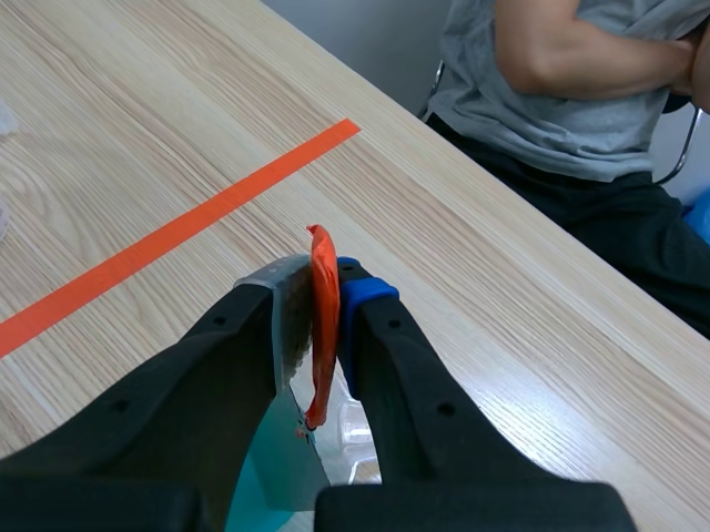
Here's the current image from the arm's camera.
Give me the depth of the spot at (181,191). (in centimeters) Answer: Looks like 33.4 cm.
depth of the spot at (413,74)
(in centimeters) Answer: About 94.0 cm from the camera.
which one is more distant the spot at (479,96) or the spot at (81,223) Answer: The spot at (479,96) lies farther out.
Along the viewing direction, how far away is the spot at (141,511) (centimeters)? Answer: It's roughly 4.2 cm from the lens.
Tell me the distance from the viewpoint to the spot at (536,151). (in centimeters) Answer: Estimated at 64.3 cm.
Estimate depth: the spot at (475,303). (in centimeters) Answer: That's 34.5 cm.
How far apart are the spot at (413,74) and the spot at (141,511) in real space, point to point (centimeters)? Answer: Close to 100.7 cm.
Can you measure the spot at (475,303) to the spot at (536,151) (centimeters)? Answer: About 39.7 cm apart.
